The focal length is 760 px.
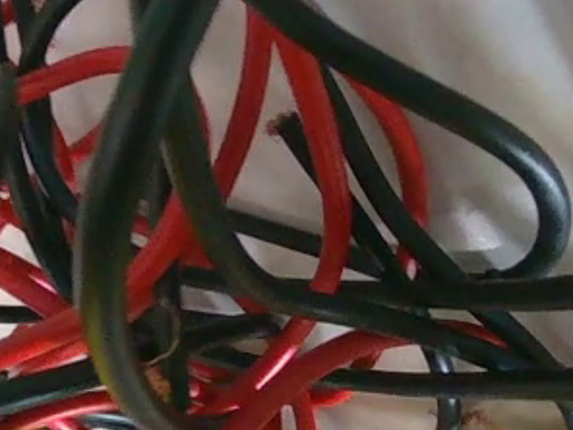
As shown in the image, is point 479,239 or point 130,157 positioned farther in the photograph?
point 479,239

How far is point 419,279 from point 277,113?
3.0 centimetres

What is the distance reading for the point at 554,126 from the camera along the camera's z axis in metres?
0.088

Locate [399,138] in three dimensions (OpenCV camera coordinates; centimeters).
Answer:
(1.4, -0.9, 9.5)

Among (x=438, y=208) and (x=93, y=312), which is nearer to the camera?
(x=93, y=312)

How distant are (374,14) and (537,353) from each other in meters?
0.045

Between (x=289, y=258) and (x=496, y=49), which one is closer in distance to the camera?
(x=496, y=49)

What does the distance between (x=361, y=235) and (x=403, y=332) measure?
0.016m

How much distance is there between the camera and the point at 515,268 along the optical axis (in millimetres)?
96

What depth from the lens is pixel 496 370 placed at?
8.9 cm

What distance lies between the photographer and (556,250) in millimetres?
89

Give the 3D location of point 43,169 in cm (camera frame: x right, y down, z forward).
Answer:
(-3.5, -0.7, 10.7)

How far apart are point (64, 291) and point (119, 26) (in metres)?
0.041

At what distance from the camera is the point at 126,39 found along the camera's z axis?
0.116 metres

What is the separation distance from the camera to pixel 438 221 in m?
0.101

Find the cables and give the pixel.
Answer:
[190,219]

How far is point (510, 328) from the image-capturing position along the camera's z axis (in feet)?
0.306

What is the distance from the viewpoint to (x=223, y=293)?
119mm
